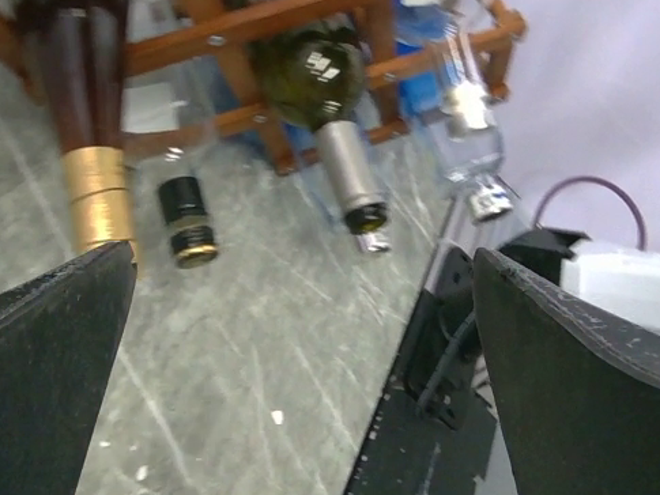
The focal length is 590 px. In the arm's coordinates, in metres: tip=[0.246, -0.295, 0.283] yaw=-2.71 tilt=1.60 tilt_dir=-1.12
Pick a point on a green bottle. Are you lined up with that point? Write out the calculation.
Green bottle: pixel (308, 64)
Spot straight below the gripper: (30, 483)
Error right in the image ~ 0.057 m
Error up in the image ~ 0.222 m
Image right, in the arm's axes = (cos(yaw), sin(yaw)) = (cos(-2.71), sin(-2.71)) = (-0.908, -0.418)
Image up, in the arm's axes = (-sin(yaw), cos(yaw)) = (0.418, -0.908)
Move = error right * image right + error up * image up = 0.057 * (-0.908, -0.418) + 0.222 * (0.418, -0.908) = (0.041, -0.225) m
Goal = tip + move = (0.246, -0.295) + (0.041, -0.225) = (0.287, -0.520) m
Distance to move = sqrt(0.041**2 + (-0.225)**2) = 0.229 m
Lined up (within 0.02 m)? 0.229 >= 0.02, so no
